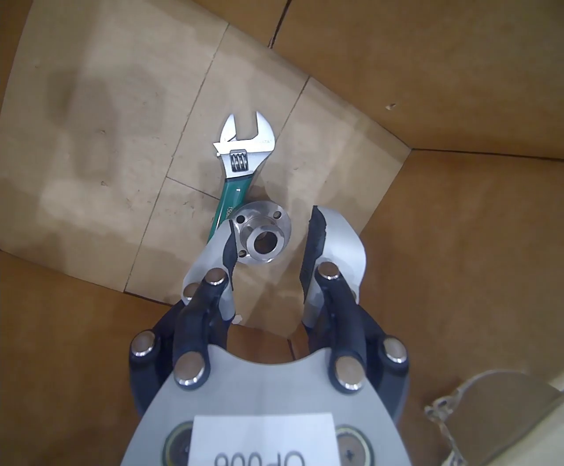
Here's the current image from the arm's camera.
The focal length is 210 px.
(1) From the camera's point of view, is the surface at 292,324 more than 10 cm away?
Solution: yes
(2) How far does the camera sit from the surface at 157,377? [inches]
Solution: roughly 2.4 in
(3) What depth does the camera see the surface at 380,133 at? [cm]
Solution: roughly 17.0 cm
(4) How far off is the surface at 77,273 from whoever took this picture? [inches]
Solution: roughly 6.6 in
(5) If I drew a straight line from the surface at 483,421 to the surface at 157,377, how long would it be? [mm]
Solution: roughly 135 mm
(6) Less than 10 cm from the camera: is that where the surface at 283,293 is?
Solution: no
